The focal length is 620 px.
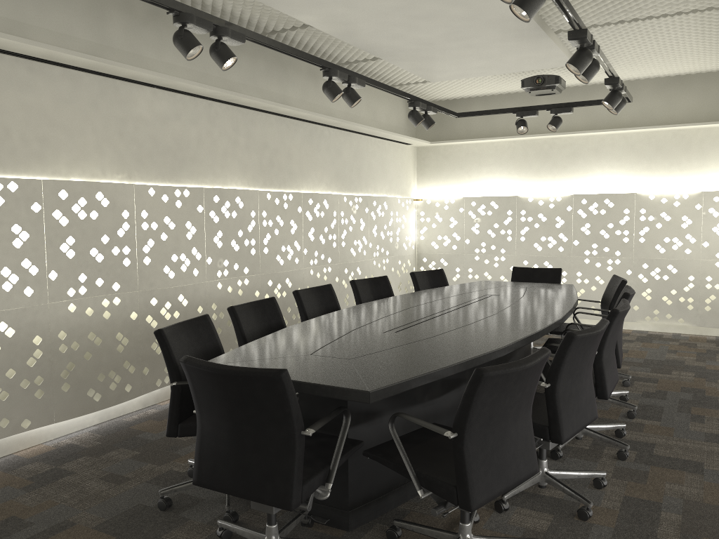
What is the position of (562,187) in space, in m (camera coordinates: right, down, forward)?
(2.18, -0.89, 6.69)

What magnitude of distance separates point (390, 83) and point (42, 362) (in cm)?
411

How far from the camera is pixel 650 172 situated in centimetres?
626

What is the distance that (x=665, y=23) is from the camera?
4263 millimetres

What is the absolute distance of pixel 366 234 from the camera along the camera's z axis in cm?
633

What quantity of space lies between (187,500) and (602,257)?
5.11 m

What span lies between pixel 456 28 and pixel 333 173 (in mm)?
2791

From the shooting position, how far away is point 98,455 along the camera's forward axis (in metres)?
3.17

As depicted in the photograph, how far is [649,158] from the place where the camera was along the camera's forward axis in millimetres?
6258

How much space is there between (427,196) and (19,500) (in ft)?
18.4

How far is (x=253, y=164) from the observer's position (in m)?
4.82

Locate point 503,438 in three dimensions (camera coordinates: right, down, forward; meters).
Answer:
(0.46, 0.54, 1.98)

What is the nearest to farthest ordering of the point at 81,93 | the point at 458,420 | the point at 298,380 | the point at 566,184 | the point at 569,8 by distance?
1. the point at 458,420
2. the point at 298,380
3. the point at 569,8
4. the point at 81,93
5. the point at 566,184

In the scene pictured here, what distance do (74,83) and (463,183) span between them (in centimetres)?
470

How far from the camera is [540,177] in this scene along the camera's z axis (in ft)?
22.3

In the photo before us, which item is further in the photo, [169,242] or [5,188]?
[169,242]

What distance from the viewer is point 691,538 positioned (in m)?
2.31

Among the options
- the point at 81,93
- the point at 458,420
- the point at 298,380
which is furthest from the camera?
the point at 81,93

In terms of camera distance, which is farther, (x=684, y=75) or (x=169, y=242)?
(x=684, y=75)

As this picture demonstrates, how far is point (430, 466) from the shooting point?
2.05m

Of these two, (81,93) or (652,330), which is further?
(652,330)

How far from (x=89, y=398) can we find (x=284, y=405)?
2.12m

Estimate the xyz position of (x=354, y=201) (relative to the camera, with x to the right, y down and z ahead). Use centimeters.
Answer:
(-4, -67, 613)
